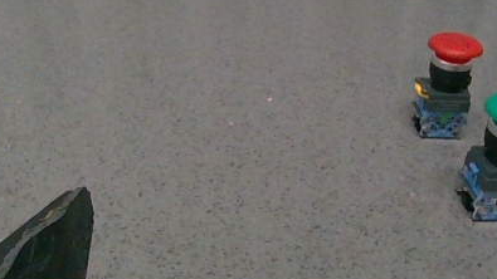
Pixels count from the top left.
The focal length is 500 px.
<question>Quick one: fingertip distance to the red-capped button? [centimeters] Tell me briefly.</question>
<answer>Roughly 29.4 cm.</answer>
